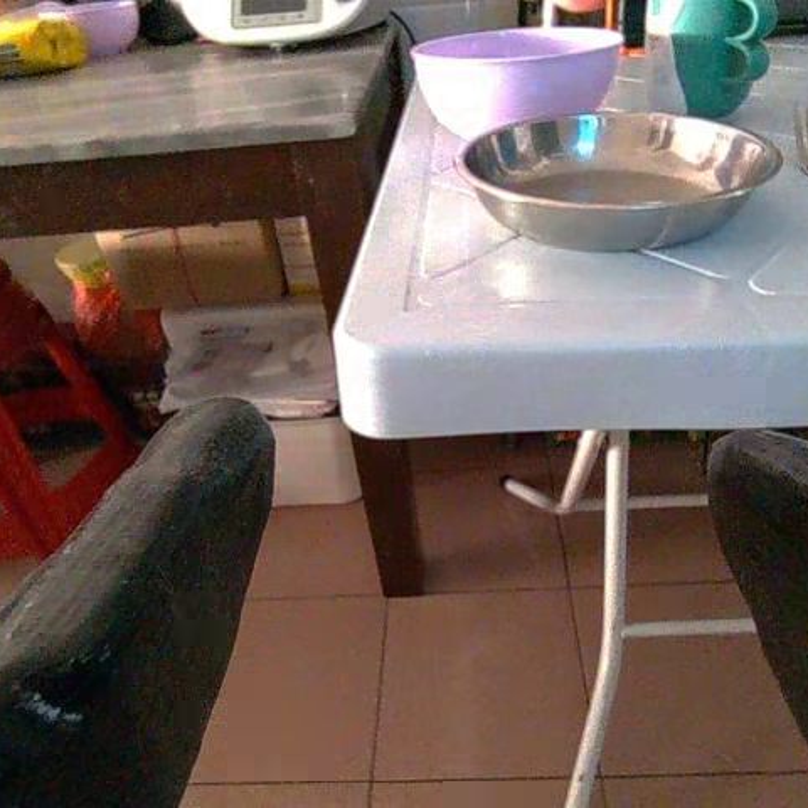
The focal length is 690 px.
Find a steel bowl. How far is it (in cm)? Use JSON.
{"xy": [598, 180], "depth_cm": 38.5}
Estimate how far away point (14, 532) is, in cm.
103.8
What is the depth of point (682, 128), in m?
0.379
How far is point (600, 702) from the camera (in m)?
0.775
